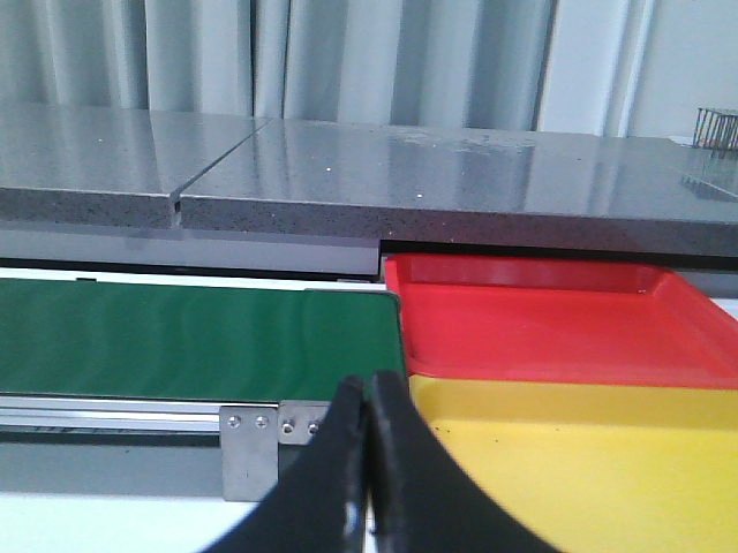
### Can you tell me whether the spot at (87, 70) or the spot at (216, 302) is closer to the camera?
The spot at (216, 302) is closest.

### The spot at (664, 296) vs the spot at (277, 294): how much deeper into the scene is the first? Report lengths in meters.
It's 0.166m deeper.

### what depth is the spot at (268, 189) at
Report lengths in meters.
0.647m from the camera.

